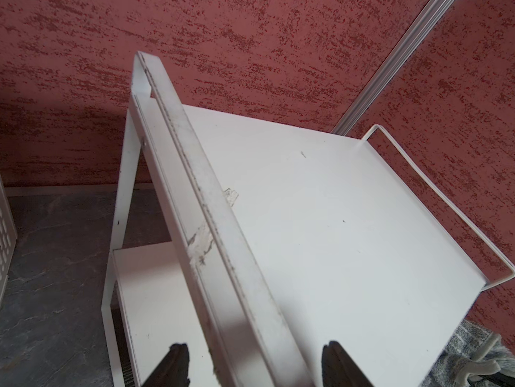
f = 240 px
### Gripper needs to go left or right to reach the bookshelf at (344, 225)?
right

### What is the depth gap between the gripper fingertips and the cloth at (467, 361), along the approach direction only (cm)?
12.6 cm

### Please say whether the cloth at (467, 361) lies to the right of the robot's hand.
yes

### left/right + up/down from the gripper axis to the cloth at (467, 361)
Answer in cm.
right 25.7 cm; down 19.2 cm

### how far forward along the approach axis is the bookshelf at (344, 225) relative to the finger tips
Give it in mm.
86 mm

